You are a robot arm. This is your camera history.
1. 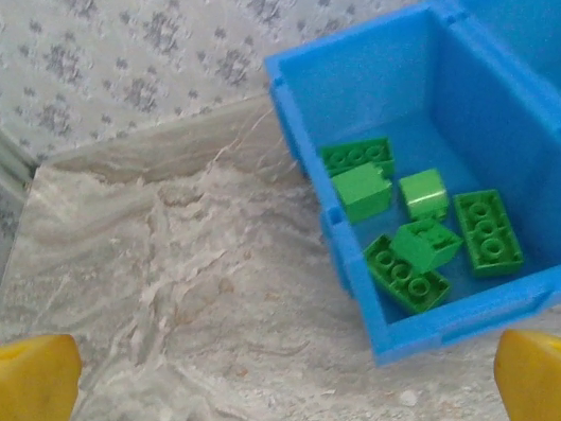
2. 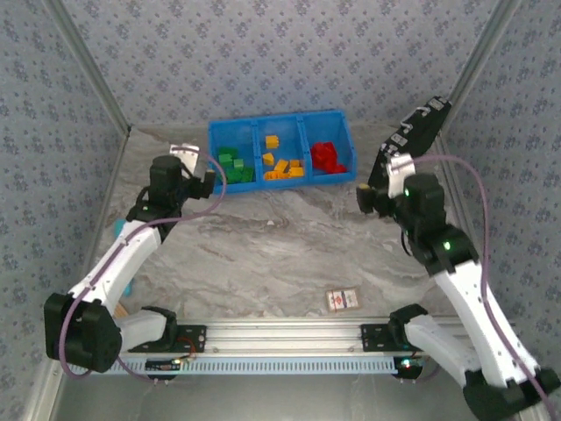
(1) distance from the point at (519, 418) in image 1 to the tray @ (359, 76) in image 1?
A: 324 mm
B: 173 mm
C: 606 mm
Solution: A
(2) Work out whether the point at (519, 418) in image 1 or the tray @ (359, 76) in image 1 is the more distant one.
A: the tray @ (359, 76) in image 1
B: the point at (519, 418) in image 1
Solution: A
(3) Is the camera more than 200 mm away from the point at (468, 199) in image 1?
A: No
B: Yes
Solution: B
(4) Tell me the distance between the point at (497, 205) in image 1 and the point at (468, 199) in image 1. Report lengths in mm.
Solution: 22 mm
